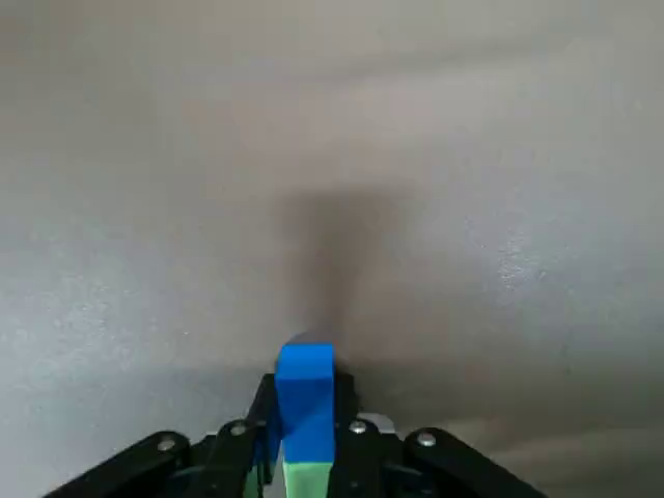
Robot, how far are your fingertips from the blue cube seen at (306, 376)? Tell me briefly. Estimated at 2.9cm.
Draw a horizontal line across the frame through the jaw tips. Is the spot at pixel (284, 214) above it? Yes.
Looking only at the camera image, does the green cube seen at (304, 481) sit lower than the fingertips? Yes.
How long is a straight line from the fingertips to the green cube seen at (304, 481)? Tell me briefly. The green cube seen at (304, 481) is 3.1cm away.
